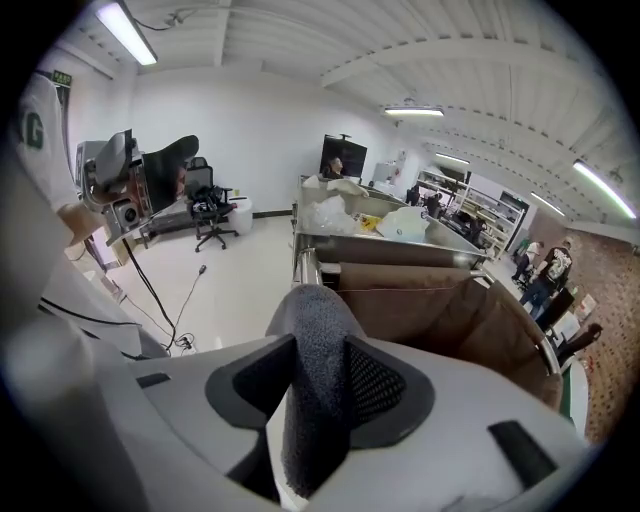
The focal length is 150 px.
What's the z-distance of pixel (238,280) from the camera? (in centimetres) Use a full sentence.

From where the picture was taken, pixel (238,280) is about 159.3 cm away.

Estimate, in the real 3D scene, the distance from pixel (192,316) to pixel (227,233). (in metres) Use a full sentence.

In the real scene, pixel (192,316) and pixel (227,233) are separated by 1.509 m, point to point.

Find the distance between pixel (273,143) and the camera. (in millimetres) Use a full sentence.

The distance between the lens and pixel (273,143) is 2263 mm.

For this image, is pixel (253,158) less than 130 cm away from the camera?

no

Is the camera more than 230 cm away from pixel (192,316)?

no

